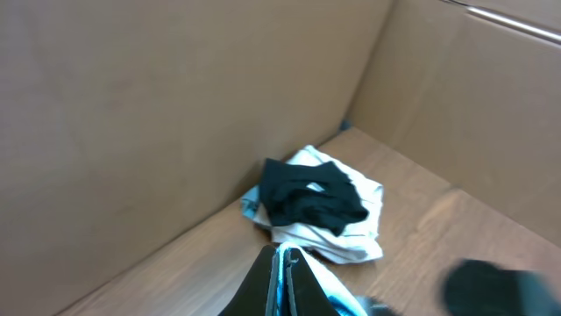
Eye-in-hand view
The estimated depth of point 165,206 from the camera is 21.5 in.
Point 308,104 is at a depth of 28.8 in.
Between point 339,79 and point 168,256, the lens is nearest to point 168,256.
Point 215,278 has a depth from the camera of 23.4 in.
Measured in 3D, the distance from point 509,164 to point 215,278 is 31.8 in.
The scene depth at point 77,194 is 15.0 in.
From point 77,194 to point 339,79 it is 25.6 in.
In this image, the depth of point 509,164 is roughly 29.9 in.
